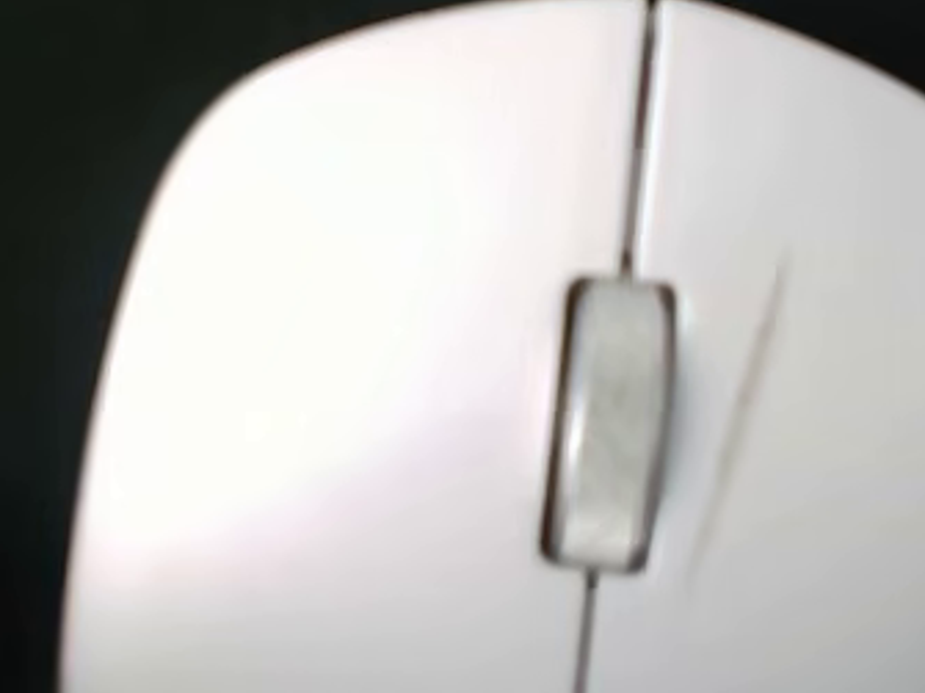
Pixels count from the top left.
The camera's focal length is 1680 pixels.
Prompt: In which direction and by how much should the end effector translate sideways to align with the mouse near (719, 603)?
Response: Right: 12 millimetres.

